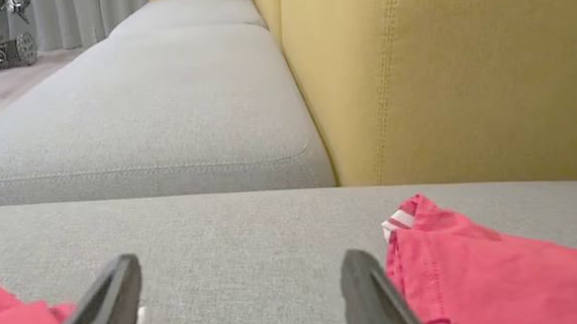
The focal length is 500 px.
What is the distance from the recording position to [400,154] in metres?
0.590

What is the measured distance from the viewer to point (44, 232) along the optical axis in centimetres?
37.9

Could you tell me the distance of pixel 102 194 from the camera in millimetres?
607

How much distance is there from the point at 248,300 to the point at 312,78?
635 mm

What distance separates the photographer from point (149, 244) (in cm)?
35.0

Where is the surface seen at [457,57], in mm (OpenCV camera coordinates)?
(169, -104, 543)

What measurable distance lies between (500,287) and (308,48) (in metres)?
0.731

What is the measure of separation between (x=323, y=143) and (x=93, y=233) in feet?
1.513

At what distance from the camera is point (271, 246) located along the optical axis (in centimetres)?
34.3

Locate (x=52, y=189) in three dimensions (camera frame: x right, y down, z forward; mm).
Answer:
(-298, 33, 602)

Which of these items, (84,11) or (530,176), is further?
(84,11)

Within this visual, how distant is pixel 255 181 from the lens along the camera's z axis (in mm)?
626

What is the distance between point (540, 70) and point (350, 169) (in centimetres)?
23.0

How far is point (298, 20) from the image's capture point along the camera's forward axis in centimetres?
108.8

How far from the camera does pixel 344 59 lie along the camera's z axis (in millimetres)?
650

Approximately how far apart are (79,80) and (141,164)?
16.17 inches

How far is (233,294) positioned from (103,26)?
3723 mm

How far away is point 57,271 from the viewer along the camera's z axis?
1.040 feet

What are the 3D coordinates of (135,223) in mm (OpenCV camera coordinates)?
(-123, 49, 388)

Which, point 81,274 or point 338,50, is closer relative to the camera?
point 81,274

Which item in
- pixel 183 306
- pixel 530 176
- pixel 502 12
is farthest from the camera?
pixel 530 176

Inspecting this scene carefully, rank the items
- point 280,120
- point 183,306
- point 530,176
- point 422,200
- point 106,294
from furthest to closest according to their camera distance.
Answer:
1. point 280,120
2. point 530,176
3. point 422,200
4. point 183,306
5. point 106,294
